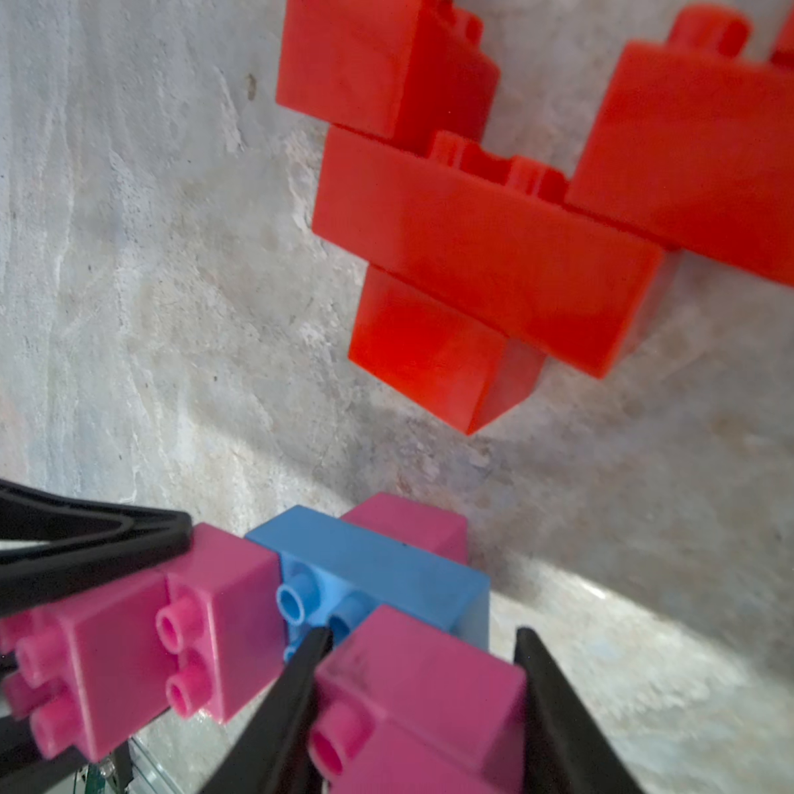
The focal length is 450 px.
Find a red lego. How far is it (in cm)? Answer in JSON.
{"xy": [388, 70], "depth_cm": 7.6}
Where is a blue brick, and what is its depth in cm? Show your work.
Position in the image: (349, 569)
Opposite edges: (282, 581), (486, 576)
Apparent size = √((486 - 282)² + (581 - 576)²) = 204 px
Real size ≈ 4.7 cm
Distance from the camera = focal length · real size / apparent size = 450 · 4.7 / 204 = 10.4 cm
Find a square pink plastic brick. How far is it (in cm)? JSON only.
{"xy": [221, 624], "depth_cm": 9.6}
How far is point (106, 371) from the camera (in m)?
0.232
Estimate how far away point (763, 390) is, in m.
0.081
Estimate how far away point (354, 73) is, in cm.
7.9
